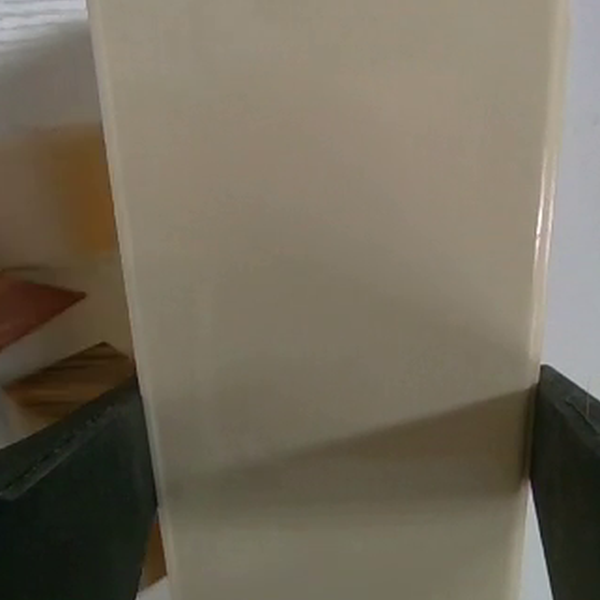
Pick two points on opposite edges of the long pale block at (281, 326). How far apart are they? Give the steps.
Actual size ≈ 7.1 cm
Edge pixels: (133, 326), (541, 326)
Size in the image = 541 - 133 = 408 px
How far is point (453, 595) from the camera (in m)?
0.150
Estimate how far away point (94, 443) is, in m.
0.107
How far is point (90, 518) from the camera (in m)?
0.105
